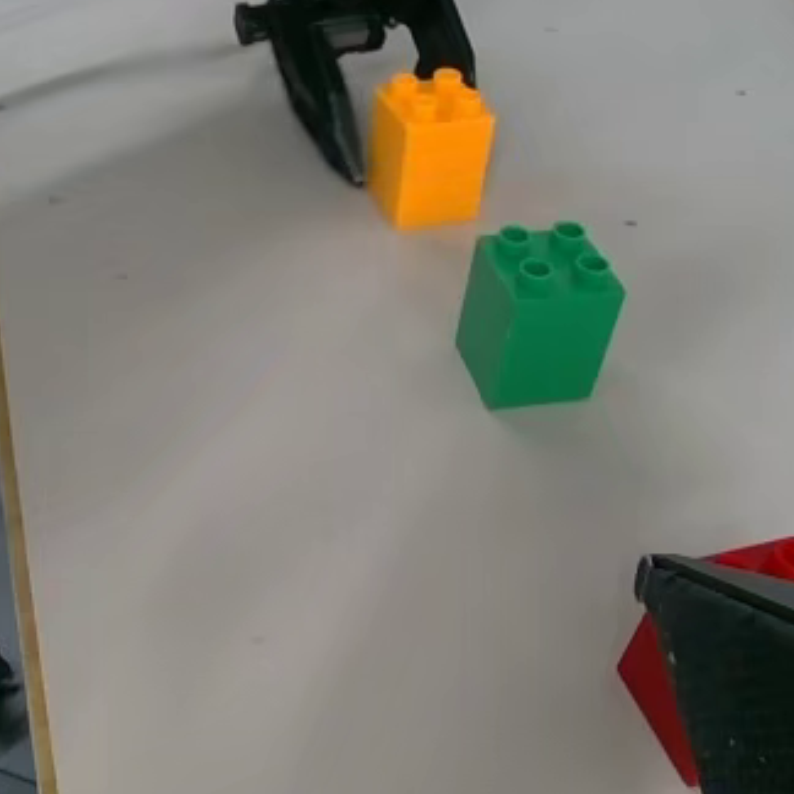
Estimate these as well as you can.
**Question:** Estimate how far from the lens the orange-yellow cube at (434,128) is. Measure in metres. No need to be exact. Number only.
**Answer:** 0.31

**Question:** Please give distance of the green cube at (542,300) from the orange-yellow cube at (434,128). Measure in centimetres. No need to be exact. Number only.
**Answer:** 9

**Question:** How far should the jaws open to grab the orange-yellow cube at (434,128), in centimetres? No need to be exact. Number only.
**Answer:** 4

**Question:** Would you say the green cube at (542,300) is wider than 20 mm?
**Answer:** yes

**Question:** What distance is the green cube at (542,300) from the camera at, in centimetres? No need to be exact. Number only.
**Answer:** 24

